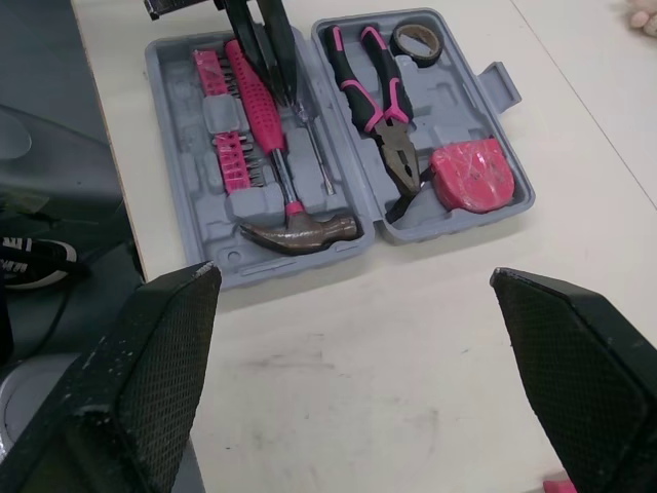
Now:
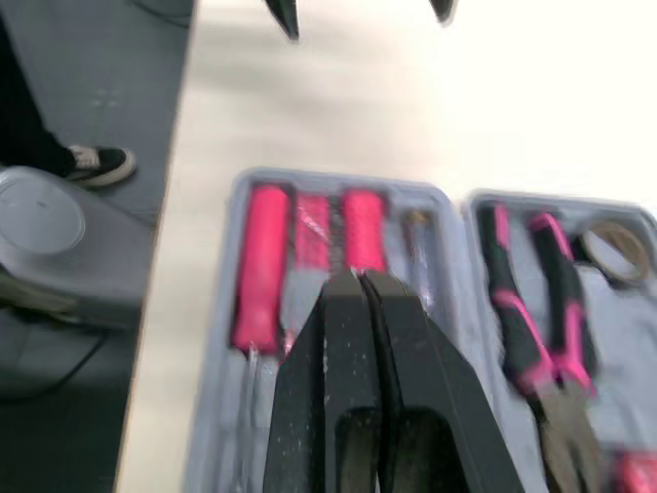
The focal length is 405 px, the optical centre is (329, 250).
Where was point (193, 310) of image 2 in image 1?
[147, 145]
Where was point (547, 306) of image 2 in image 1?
[378, 84]
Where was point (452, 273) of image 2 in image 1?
[310, 75]
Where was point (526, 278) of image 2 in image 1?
[362, 71]
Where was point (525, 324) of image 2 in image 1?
[363, 95]
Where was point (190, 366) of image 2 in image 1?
[158, 176]
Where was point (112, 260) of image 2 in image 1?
[64, 163]
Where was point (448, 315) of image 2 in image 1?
[313, 101]
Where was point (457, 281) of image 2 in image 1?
[315, 80]
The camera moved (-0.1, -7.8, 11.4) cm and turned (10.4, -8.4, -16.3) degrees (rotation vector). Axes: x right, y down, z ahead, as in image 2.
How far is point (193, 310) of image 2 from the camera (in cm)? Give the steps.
In image 1: (147, 145)
Lens distortion: small
With the camera's turn undone = (147, 145) rotated by (-10.4, 8.4, 16.3) degrees = (242, 188)
Shift in y = 188 − 310 = -122 px
Pixels from centre = 188 − 250 = -62 px
Depth = (focal length × move down − pixels from centre × move ahead) ÷ shift = (405 × (-7.8) − (-62) × 11.4) ÷ (-122) = (-3159 − (-706.8)) ÷ (-122) = -2452.2 ÷ (-122) = 20.1 cm
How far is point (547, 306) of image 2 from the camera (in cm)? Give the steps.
In image 1: (378, 84)
Lens distortion: small
With the camera's turn undone = (378, 84) rotated by (-10.4, 8.4, 16.3) degrees = (469, 188)
Shift in y = 188 − 306 = -118 px
Pixels from centre = 188 − 250 = -62 px
Depth = (focal length × move down − pixels from centre × move ahead) ÷ shift = (405 × (-7.8) − (-62) × 11.4) ÷ (-118) = (-3159 − (-706.8)) ÷ (-118) = -2452.2 ÷ (-118) = 20.8 cm
